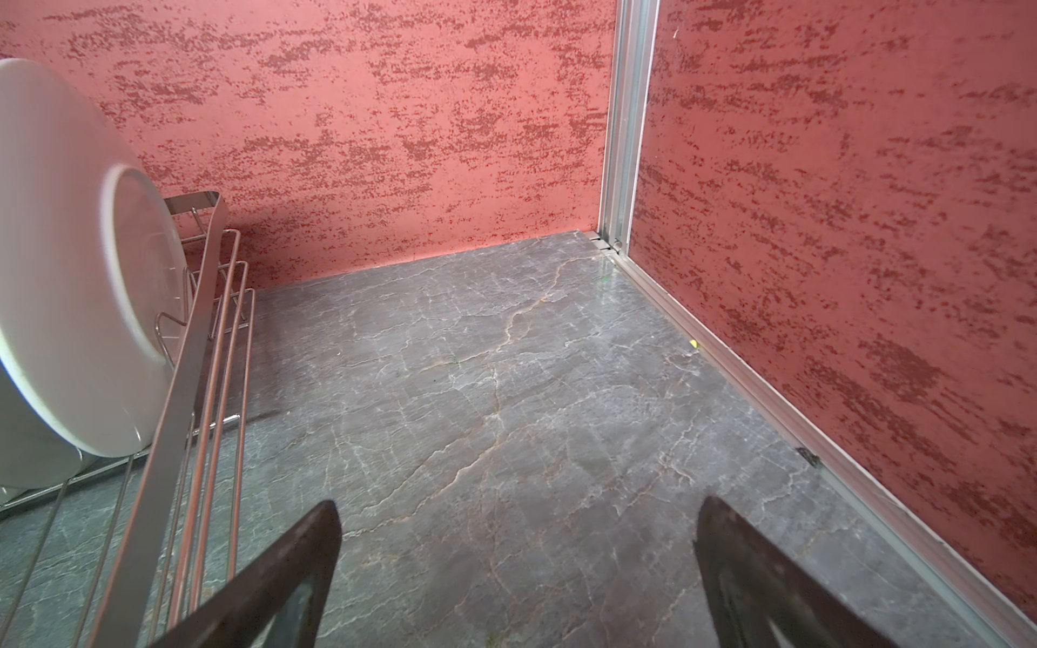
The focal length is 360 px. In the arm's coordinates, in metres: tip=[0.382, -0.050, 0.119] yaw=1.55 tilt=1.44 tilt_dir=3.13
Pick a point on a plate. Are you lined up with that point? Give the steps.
Plate: pixel (92, 260)
Where the gripper would land if it went straight down: below the image
Error right in the image ≈ -0.183 m
Error up in the image ≈ 0.101 m
Image right, in the arm's axes = (cos(yaw), sin(yaw)) = (cos(1.55), sin(1.55)) = (0.021, 1.000)
Image up, in the arm's axes = (-sin(yaw), cos(yaw)) = (-1.000, 0.021)
Move = error right × image right + error up × image up = -0.183 × (0.021, 1.000) + 0.101 × (-1.000, 0.021) = (-0.105, -0.181) m
Target = tip + move = (0.382, -0.050) + (-0.105, -0.181) = (0.277, -0.231) m
Length of the move = √((-0.105)² + (-0.181)²) = 0.209 m
Lined up (within 0.02 m)? 0.209 ≥ 0.02, so no
